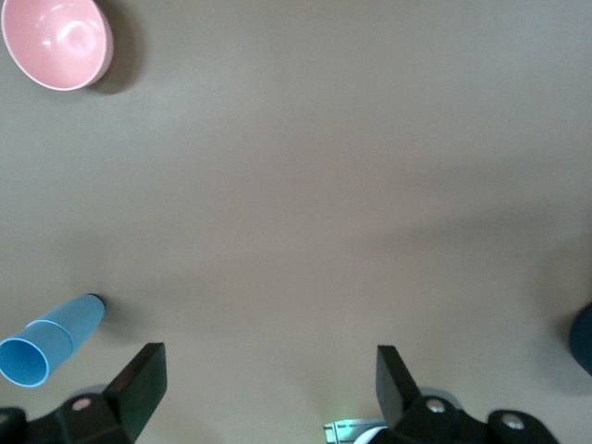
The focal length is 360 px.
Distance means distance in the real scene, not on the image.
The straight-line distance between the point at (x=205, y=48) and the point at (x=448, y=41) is 33.0cm.
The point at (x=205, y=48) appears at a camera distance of 49.6cm.
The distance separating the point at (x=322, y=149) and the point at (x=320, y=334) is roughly 31.5cm.
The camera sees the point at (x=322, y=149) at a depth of 52.6cm.
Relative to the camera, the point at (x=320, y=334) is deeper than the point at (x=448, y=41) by 14.4cm.
